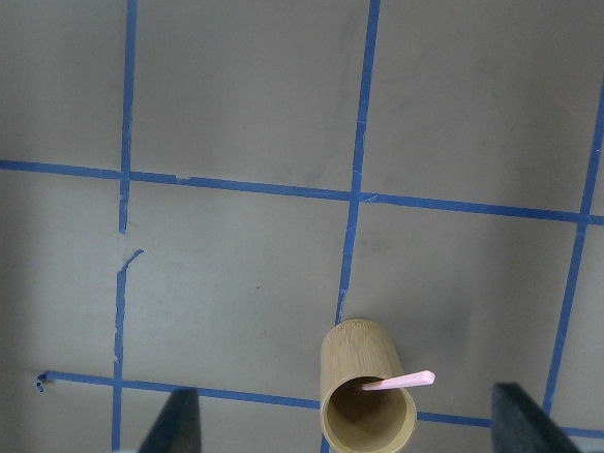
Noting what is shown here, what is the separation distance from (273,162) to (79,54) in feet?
0.748

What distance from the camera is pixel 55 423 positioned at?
567mm

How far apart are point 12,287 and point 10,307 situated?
2.5 centimetres

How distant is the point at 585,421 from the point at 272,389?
35.0 centimetres

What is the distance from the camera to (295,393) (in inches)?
21.40

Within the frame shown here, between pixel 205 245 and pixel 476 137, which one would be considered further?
pixel 205 245

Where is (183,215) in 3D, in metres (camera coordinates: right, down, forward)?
(-0.127, -0.012, 0.517)

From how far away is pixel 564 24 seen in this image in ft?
1.518

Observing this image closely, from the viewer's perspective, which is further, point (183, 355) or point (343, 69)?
point (183, 355)

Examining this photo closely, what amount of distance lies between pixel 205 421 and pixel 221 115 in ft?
1.132

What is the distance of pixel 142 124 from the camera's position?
503 mm

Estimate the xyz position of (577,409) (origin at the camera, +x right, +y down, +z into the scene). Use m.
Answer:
(0.305, 0.202, 0.528)

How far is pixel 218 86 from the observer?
1.613ft

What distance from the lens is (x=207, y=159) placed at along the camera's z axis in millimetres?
505

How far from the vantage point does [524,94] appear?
476 millimetres

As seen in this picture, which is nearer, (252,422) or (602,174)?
(602,174)

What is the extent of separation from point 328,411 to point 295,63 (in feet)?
1.099

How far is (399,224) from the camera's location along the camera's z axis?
0.505 meters

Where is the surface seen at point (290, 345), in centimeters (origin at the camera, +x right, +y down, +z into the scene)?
(-1.3, 13.2, 53.4)

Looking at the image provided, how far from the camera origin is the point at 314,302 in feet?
1.721

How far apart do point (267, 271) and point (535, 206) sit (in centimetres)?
28.8
